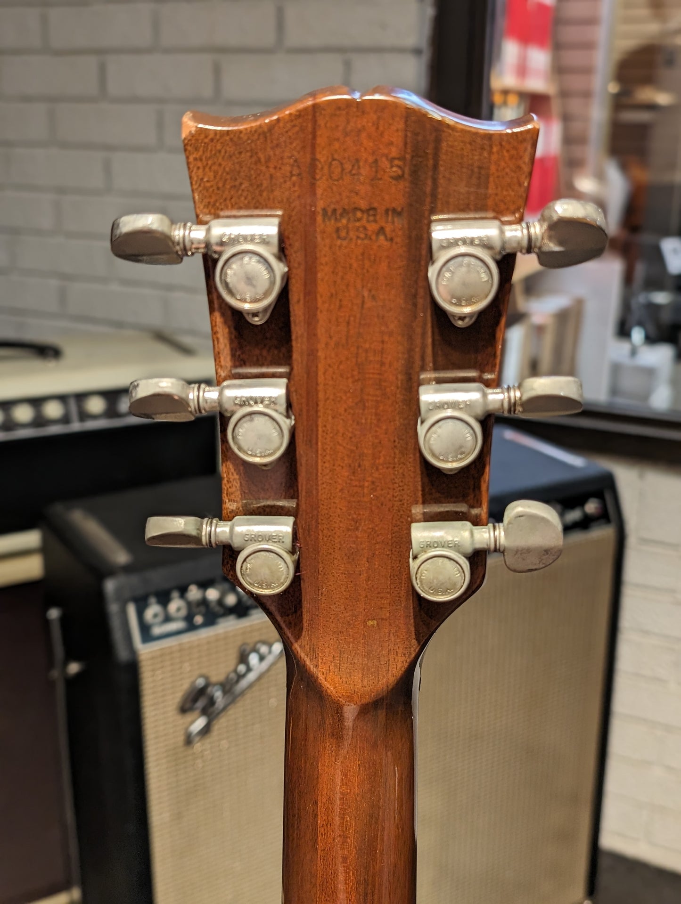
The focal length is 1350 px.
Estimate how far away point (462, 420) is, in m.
0.35
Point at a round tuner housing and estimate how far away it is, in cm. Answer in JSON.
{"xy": [250, 278], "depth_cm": 34.1}
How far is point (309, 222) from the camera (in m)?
0.35
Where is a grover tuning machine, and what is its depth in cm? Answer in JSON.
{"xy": [218, 240], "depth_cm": 34.5}
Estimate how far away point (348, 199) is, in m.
0.35
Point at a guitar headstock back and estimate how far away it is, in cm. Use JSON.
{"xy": [361, 359], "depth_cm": 36.6}
